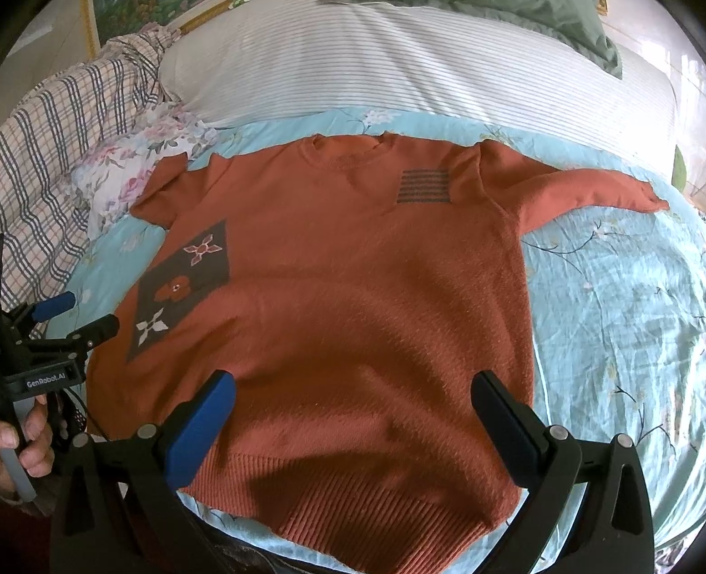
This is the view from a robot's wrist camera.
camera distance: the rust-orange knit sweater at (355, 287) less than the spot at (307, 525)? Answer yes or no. No
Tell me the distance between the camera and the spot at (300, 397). 176 millimeters
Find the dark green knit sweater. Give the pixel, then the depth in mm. Not in view
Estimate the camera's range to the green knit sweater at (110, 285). Green knit sweater not visible
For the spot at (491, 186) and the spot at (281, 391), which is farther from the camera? The spot at (491, 186)
